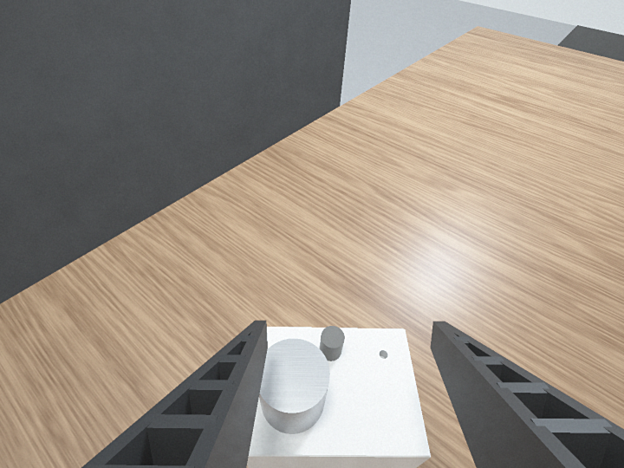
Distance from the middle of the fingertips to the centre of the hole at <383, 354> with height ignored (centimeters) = 3
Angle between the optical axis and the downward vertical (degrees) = 43
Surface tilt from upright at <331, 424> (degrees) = 90
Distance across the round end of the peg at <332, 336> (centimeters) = 1
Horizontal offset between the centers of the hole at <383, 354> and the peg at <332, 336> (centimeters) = 3
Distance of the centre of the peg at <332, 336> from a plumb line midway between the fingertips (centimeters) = 2
